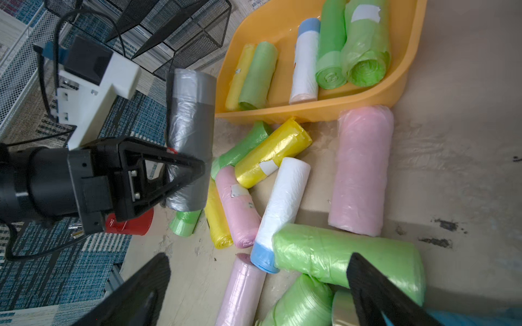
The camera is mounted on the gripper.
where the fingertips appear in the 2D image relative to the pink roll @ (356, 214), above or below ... below
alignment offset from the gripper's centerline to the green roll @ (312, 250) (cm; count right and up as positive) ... 5.8, -8.0
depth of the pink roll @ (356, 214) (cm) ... 18.9
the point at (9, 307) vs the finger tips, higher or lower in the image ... lower
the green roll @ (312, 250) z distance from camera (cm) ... 19.7
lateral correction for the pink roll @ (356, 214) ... right
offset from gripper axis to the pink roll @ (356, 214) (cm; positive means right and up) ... 10.0, -4.2
